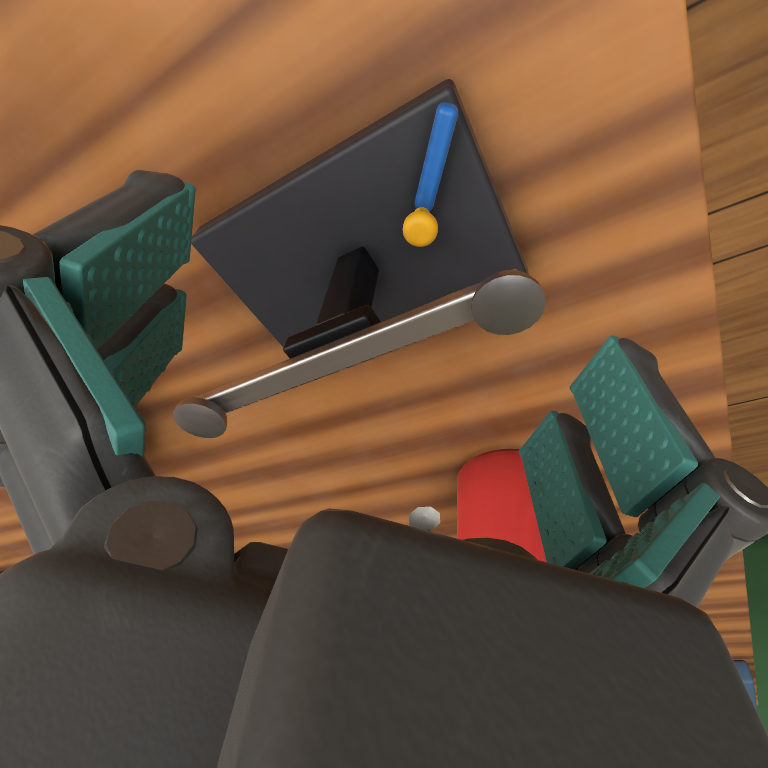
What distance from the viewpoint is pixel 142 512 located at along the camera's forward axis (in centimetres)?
4.8

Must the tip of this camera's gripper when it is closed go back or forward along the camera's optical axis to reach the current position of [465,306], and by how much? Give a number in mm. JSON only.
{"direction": "forward", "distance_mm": 43}

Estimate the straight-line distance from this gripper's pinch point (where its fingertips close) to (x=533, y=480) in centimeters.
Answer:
6.3

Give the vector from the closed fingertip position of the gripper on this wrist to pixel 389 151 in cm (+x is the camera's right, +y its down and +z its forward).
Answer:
(0.2, -9.5, 8.2)

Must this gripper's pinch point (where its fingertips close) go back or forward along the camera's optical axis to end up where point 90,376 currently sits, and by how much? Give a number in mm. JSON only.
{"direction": "back", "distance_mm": 75}

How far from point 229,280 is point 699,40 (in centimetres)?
95.6

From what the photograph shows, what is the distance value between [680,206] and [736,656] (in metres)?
0.736

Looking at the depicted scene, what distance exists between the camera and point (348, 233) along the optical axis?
0.248m

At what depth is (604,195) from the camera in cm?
23.8

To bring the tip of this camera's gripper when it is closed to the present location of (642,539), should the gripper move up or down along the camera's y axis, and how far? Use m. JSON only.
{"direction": "down", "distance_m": 0.038}

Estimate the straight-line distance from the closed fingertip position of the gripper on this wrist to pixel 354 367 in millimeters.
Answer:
209

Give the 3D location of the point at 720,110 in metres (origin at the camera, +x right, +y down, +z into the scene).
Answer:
(0.613, -0.498, 0.858)

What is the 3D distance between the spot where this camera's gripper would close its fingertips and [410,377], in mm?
210

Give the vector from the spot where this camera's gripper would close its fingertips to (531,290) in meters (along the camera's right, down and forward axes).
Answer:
(0.050, -0.020, 0.027)

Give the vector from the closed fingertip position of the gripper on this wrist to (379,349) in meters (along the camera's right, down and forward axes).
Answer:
(-0.002, -0.002, 0.062)

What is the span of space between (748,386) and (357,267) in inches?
58.58

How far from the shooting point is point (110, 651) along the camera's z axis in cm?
3.8

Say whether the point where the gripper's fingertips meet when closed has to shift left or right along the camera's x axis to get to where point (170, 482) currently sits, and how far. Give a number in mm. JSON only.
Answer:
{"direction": "left", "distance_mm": 24}

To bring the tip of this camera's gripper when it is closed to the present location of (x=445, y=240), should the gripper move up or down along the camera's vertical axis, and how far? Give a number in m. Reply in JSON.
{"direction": "up", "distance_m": 0.062}

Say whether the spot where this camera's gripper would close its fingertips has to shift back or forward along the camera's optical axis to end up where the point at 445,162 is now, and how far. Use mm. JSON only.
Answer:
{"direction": "forward", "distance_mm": 82}
